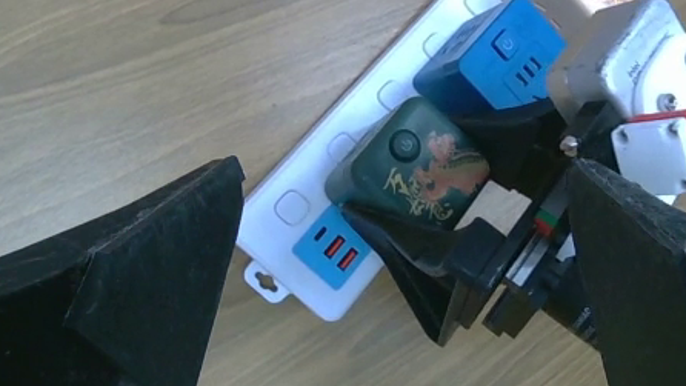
The gripper must shift which way to line up with the blue cube plug @ (492,65), left or right? Use a full sentence.
With respect to the fingers, the blue cube plug @ (492,65) is located on the right.
What is the distance that the fingertips are from the white power strip? Use a full sentence.
The white power strip lies roughly 7.5 inches from the fingertips.
how far do I still have to push forward to be even with the blue cube plug @ (492,65)
Use a full sentence.
The remaining forward travel before the fingers are even with the blue cube plug @ (492,65) is 5.0 inches.
